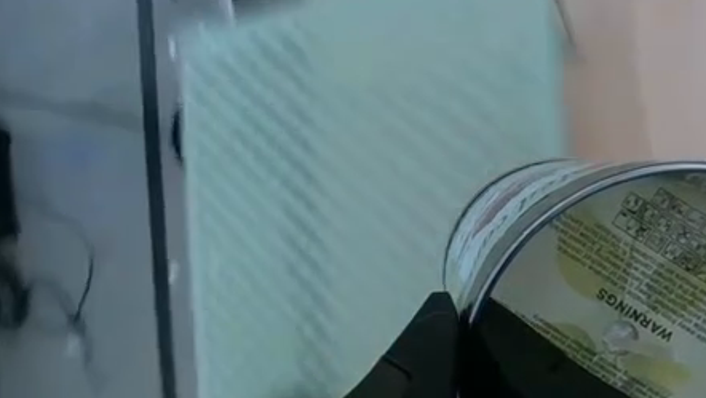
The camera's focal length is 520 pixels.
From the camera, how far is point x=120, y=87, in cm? 177 cm or so.
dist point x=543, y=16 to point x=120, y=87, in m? I get 1.79 m.
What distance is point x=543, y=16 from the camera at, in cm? It's roughly 22 cm from the lens.
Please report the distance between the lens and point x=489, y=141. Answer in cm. 22 cm, roughly.
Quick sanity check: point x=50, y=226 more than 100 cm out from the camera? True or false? true
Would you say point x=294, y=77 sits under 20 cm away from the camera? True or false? false
